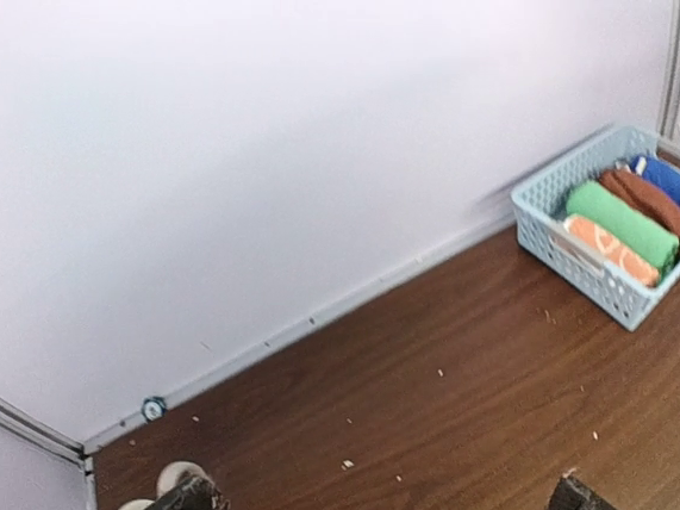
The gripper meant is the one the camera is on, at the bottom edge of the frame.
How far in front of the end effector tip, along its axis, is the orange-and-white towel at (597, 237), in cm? It's 33.1 centimeters.
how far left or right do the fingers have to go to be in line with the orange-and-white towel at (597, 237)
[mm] Close to 243 millimeters to the right.
